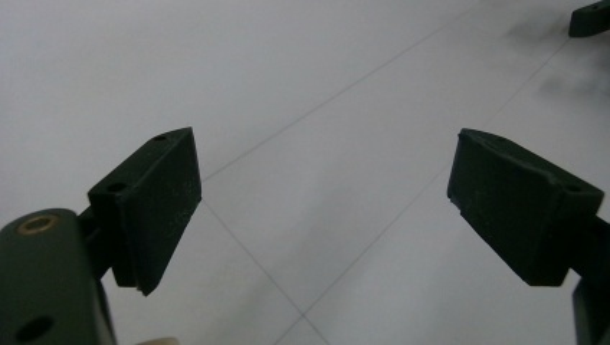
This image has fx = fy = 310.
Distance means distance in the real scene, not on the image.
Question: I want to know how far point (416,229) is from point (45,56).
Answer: Approximately 29.2 centimeters.

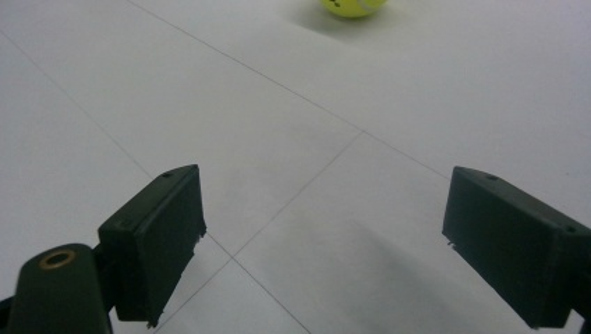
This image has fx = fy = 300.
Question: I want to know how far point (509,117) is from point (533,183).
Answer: Approximately 4.4 centimeters.

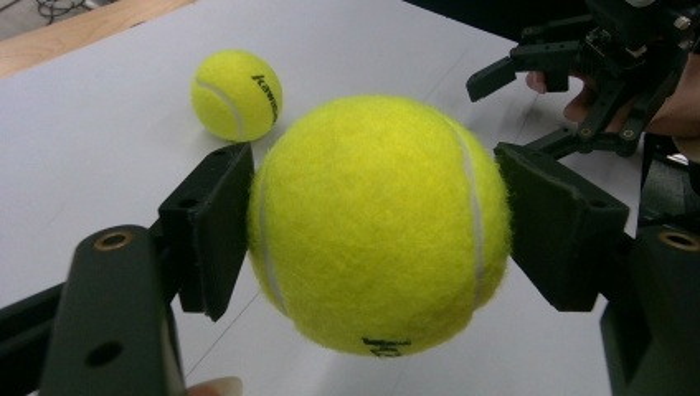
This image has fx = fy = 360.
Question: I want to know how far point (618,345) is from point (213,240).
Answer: Approximately 8.3 centimeters.

